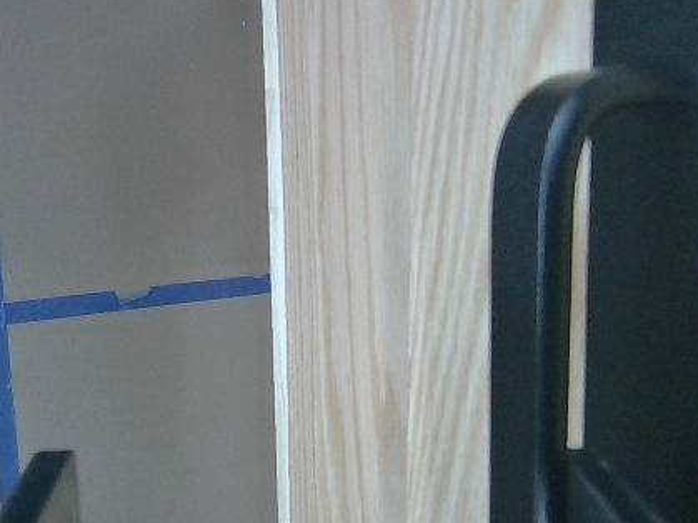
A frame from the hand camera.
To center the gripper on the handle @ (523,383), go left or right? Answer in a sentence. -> Compared with the jaws, the handle @ (523,383) is off to the right.
